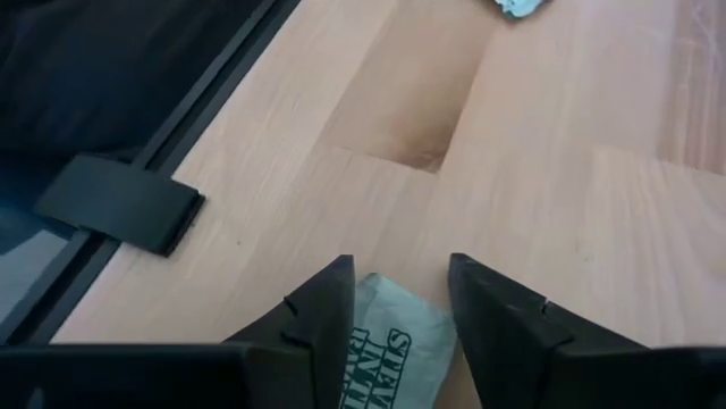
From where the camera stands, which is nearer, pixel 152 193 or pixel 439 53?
pixel 152 193

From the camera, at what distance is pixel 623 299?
0.10 metres

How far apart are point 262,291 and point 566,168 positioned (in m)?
0.10

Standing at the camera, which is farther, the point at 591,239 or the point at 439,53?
the point at 439,53

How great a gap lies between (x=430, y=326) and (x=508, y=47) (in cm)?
10.9

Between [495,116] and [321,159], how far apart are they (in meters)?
0.06

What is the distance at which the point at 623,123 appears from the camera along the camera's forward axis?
11.8 centimetres

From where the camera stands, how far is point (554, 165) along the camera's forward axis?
114 millimetres

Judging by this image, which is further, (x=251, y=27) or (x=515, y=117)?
(x=251, y=27)

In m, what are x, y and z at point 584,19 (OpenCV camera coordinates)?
(0.087, -0.073, 0.143)

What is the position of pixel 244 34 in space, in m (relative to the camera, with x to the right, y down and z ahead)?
(-0.049, -0.069, 0.148)

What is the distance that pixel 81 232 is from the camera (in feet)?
0.38

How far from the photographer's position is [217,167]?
12.3cm

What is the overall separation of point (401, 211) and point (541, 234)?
41 mm

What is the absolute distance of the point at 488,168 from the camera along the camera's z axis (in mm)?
115

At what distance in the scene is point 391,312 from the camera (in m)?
0.10

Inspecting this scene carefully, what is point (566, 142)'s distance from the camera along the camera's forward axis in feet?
0.38
